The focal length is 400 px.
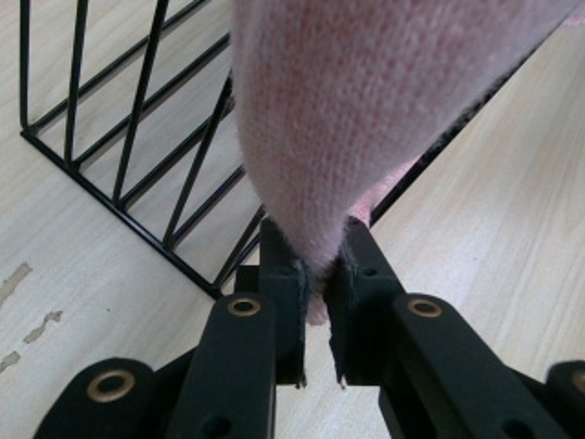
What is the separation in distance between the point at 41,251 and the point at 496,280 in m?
0.237

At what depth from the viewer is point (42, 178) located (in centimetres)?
19.5

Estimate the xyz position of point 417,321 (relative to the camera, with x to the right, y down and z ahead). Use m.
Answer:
(0.021, 0.017, 0.068)

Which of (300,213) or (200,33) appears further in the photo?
(200,33)

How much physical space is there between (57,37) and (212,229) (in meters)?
0.148

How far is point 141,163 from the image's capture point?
0.208 metres

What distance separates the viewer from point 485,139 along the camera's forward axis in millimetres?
256

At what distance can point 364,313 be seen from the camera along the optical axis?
0.076m

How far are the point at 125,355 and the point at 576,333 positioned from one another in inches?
9.29

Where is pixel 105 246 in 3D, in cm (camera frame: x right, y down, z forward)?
(-9.2, 1.3, 18.9)

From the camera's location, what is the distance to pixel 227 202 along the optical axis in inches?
8.24

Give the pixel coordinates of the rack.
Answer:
(114, 172)

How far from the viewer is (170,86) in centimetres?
22.4

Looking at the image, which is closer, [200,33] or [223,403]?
[223,403]

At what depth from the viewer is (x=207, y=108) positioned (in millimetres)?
226

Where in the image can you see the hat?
[326, 138]

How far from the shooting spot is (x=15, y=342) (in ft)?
0.552

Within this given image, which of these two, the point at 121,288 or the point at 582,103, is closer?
the point at 121,288

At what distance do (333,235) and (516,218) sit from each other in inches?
7.87
